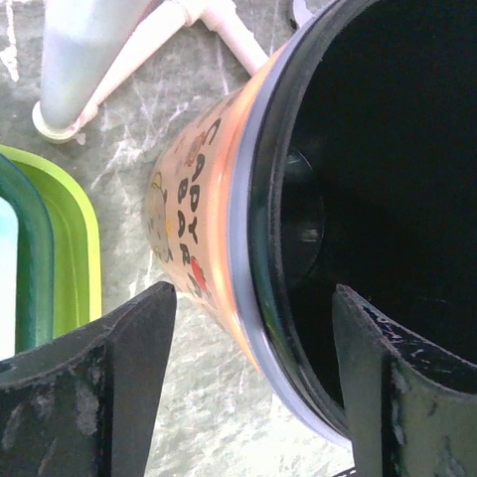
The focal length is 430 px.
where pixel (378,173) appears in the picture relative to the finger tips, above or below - above
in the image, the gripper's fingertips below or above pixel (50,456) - above
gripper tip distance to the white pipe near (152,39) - 322mm
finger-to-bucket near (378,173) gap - 238mm
